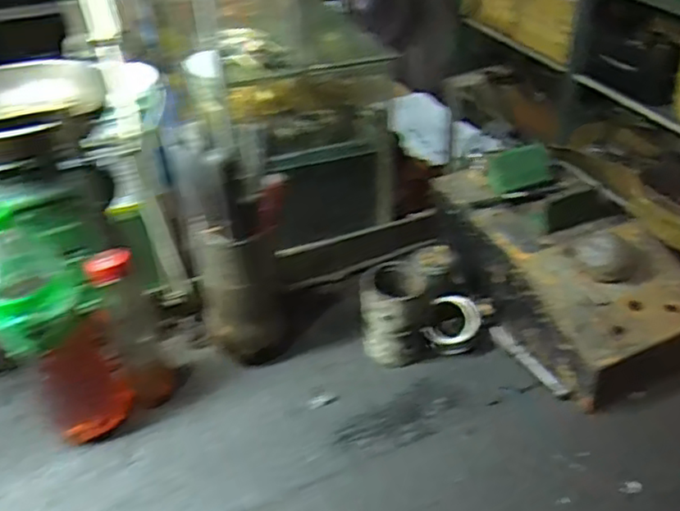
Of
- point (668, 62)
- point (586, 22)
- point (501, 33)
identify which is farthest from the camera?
point (501, 33)

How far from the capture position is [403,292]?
73.5 centimetres

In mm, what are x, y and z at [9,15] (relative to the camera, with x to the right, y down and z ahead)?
(-1261, -919, 2543)

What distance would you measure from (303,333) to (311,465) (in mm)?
175

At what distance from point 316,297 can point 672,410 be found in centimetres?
43.3

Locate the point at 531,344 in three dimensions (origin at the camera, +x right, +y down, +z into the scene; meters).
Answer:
(0.227, 0.106, 0.743)

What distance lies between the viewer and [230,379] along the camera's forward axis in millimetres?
756

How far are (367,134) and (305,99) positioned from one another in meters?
0.098

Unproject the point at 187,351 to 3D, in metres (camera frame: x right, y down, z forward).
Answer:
(-0.184, 0.116, 0.789)

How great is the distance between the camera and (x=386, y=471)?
639 mm

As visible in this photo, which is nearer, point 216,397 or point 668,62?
point 216,397

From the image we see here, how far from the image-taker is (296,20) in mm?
937

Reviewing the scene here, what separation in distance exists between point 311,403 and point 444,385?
0.157 m

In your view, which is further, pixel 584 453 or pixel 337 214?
pixel 337 214

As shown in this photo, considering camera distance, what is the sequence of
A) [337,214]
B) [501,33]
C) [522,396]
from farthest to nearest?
1. [501,33]
2. [337,214]
3. [522,396]

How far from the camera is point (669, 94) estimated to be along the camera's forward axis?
5.295 ft

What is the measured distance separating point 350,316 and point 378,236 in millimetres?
156

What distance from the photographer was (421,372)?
0.762m

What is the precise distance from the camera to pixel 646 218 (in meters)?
1.653

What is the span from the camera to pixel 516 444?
2.167 ft

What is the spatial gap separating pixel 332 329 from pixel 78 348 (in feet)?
0.932

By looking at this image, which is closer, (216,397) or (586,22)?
(216,397)

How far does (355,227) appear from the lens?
93.2 centimetres
